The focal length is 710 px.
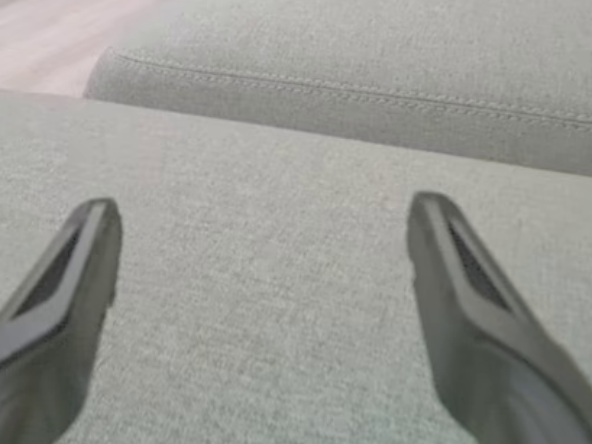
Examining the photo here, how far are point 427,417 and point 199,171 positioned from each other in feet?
0.475

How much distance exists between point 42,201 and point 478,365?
0.206 meters

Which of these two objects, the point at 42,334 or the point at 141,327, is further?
the point at 141,327

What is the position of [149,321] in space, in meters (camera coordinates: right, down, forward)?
(-0.041, 0.027, 0.198)

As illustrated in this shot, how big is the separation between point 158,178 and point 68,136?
0.215 feet

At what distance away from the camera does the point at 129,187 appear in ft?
0.876

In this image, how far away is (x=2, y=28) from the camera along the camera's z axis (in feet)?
5.431

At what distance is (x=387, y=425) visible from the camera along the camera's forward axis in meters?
0.170

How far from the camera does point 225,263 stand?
8.80 inches

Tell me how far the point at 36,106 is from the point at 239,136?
4.45 inches

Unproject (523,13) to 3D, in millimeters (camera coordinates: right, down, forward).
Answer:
(170, -157, 534)

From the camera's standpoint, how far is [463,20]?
20.79 inches

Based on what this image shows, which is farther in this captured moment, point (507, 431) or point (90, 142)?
point (90, 142)

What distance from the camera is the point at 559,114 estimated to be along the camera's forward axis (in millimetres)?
458

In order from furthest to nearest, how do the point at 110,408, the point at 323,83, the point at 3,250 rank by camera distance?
the point at 323,83 > the point at 3,250 > the point at 110,408

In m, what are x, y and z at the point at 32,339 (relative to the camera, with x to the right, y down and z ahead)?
(-0.030, 0.013, 0.081)

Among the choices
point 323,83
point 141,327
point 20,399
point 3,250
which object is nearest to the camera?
point 20,399

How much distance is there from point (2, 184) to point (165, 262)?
0.290 feet

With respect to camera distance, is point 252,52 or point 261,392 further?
point 252,52

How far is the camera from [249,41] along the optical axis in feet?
1.723

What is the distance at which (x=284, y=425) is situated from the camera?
0.169 meters

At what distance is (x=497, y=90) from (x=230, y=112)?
0.183m

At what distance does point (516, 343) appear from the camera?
8.1 centimetres
